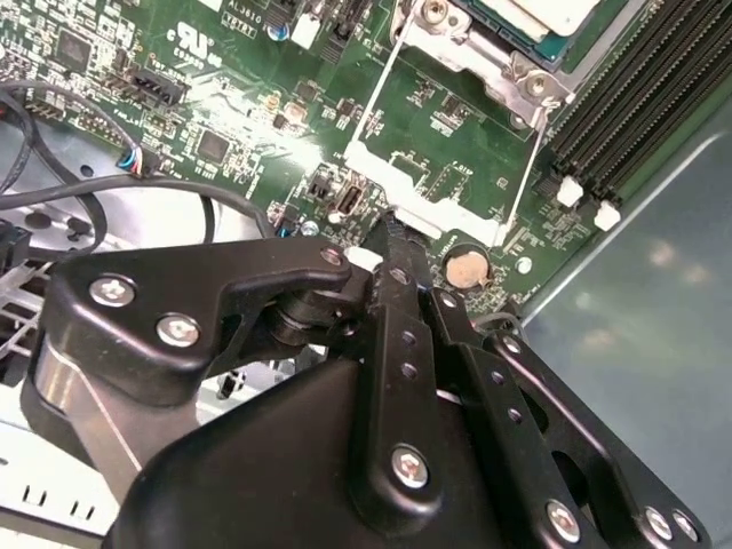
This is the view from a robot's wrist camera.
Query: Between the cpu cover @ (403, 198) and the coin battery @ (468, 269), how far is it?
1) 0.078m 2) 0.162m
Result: 1
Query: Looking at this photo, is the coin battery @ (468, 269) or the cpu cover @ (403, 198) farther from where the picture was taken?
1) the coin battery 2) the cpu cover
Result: 1
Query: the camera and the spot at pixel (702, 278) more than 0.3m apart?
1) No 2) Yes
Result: 1
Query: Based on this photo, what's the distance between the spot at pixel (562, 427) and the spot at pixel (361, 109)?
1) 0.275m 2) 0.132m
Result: 2
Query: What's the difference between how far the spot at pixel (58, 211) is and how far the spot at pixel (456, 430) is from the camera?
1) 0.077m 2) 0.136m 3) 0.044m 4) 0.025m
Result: 2
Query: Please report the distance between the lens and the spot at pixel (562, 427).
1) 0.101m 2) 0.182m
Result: 1
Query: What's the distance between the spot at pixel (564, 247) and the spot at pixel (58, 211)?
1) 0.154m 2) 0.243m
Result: 2
